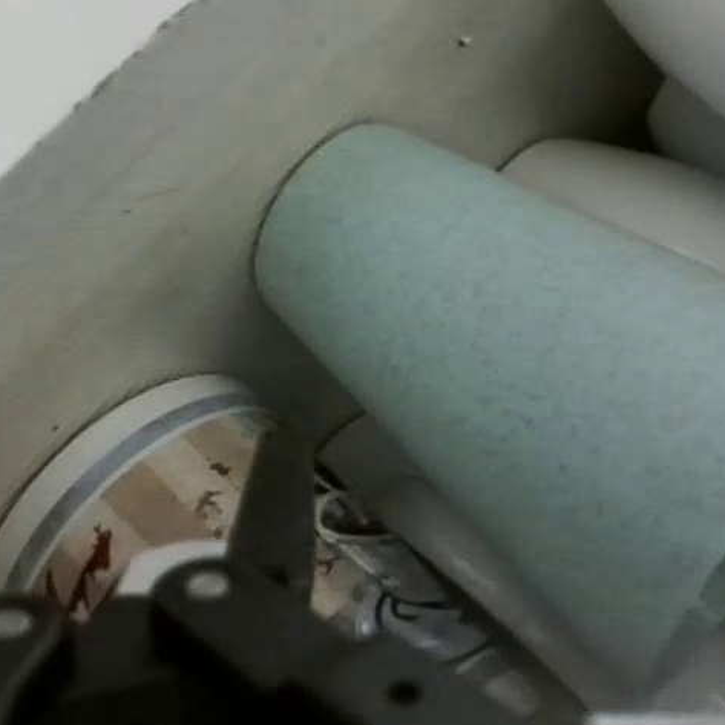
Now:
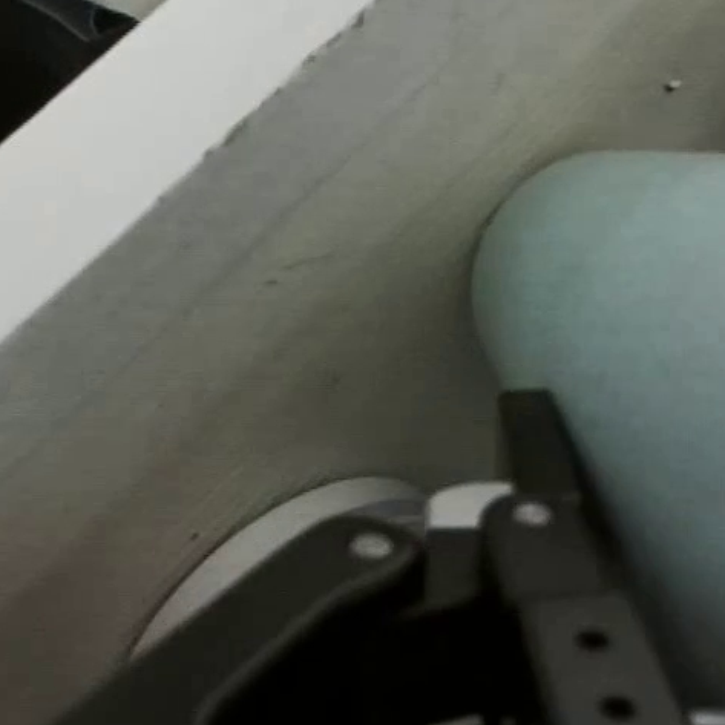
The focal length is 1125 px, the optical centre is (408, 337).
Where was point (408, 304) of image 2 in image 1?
[240, 228]
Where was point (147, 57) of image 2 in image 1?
[16, 5]
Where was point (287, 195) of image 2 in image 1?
[142, 138]
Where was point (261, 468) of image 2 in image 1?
[112, 369]
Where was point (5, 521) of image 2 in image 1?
out of view
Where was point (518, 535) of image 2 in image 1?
on the gripper
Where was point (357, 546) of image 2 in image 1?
on the gripper
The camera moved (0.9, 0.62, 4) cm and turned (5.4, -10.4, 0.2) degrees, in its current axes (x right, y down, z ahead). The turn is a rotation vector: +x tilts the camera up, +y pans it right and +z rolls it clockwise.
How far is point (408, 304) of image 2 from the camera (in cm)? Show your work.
Match in image 1: (240, 228)
Lens distortion: small
With the camera's turn undone = (240, 228) rotated by (-5.4, 10.4, -0.2) degrees = (446, 335)
Shift in x = 446 - 408 = 38 px
Pixels from centre = 446 - 408 = 38 px
Depth = (focal length · move right - pixels from centre · move ahead) / shift = (1125 · 0.9 - 38 · 4) / 38 = (1012.5 - 152) / 38 = 860.5 / 38 = 22.6 cm
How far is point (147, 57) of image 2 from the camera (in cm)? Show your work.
Match in image 1: (16, 5)
Lens distortion: small
With the camera's turn undone = (16, 5) rotated by (-5.4, 10.4, -0.2) degrees = (239, 130)
Shift in x = 239 - 147 = 92 px
Pixels from centre = 239 - 408 = -169 px
Depth = (focal length · move right - pixels from centre · move ahead) / shift = (1125 · 0.9 - (-169) · 4) / 92 = (1012.5 - (-676)) / 92 = 1688.5 / 92 = 18.4 cm
